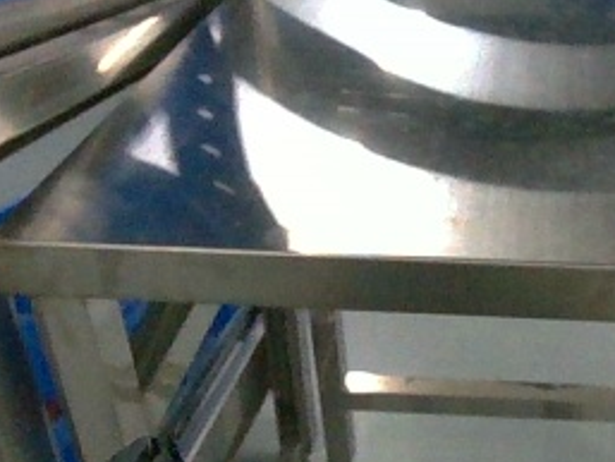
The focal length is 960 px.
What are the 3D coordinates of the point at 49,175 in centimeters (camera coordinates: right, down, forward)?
(-16.3, -3.5, 65.2)

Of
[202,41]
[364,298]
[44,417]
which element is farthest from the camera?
[202,41]

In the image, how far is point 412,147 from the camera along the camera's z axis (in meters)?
0.661

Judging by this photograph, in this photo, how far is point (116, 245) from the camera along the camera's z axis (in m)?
0.565

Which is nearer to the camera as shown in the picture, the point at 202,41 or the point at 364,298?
the point at 364,298

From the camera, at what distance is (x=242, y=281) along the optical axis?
1.819ft

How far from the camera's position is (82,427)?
65.2 cm

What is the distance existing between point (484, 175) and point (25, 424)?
329 millimetres

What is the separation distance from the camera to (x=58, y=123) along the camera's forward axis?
0.705m

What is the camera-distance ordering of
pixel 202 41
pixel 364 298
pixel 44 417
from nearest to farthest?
pixel 364 298 < pixel 44 417 < pixel 202 41

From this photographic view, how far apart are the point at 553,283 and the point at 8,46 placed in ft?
1.372

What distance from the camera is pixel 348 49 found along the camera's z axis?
2.804 feet

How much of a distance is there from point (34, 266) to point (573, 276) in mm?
304

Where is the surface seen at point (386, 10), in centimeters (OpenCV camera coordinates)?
(7.8, -21.5, 94.2)

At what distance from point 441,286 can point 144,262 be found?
0.167 metres

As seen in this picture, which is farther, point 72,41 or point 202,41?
point 202,41

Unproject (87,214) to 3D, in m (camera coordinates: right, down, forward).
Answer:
(-0.128, -0.009, 0.602)

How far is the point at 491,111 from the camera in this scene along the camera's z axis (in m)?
0.710

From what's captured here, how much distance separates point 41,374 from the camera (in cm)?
64.8

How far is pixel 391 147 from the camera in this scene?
663 millimetres

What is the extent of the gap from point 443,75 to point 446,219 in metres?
0.248

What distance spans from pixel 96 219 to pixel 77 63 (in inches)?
6.97
